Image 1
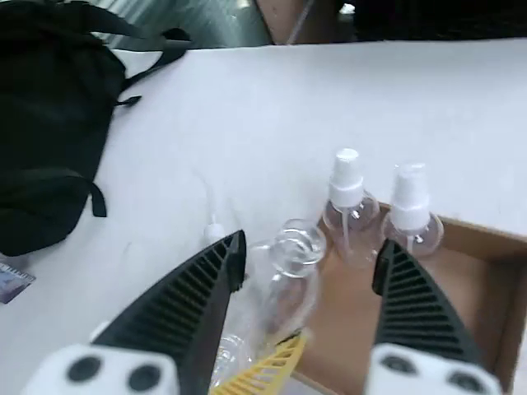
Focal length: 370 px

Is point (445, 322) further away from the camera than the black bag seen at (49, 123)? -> no
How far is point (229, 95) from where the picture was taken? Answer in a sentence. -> The camera sees point (229, 95) at a depth of 22.1 inches.
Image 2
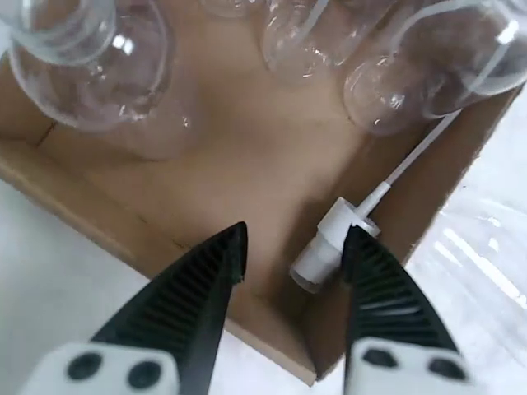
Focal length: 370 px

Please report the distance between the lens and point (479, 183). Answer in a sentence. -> Point (479, 183) has a depth from the camera of 8.1 inches.
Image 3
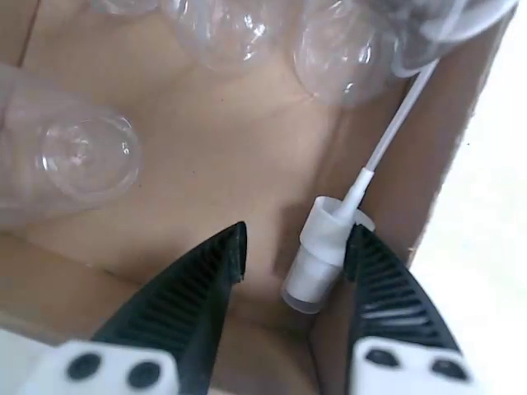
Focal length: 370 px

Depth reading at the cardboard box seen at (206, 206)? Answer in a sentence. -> Looking through the camera, the cardboard box seen at (206, 206) is about 7.0 inches away.
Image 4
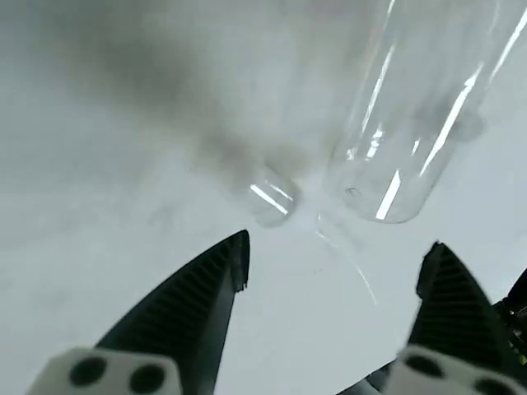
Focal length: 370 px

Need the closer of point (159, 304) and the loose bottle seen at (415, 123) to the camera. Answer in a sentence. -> Comparing how far point (159, 304) and the loose bottle seen at (415, 123) are from the camera, the nearer is point (159, 304).
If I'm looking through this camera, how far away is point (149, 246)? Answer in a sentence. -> In camera coordinates, point (149, 246) has a depth of 6.3 inches.
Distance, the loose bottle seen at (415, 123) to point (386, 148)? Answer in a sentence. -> The estimated distance from point (386, 148) to the loose bottle seen at (415, 123) is 0.8 inches.
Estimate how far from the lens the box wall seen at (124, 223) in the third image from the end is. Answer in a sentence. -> Judging by eye, the box wall seen at (124, 223) in the third image from the end is 6.7 inches from the camera.
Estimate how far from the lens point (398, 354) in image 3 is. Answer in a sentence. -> From where the picture was taken, point (398, 354) in image 3 is about 3.1 inches away.
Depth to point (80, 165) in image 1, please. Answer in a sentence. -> The distance from the camera to point (80, 165) in image 1 is 21.5 inches.
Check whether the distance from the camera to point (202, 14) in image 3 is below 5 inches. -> no
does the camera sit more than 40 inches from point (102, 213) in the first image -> no
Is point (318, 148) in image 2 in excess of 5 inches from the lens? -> yes
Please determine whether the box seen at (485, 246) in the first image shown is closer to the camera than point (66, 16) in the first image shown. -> yes
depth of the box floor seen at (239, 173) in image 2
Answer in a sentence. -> Measured from the camera, the box floor seen at (239, 173) in image 2 is 7.9 inches away.
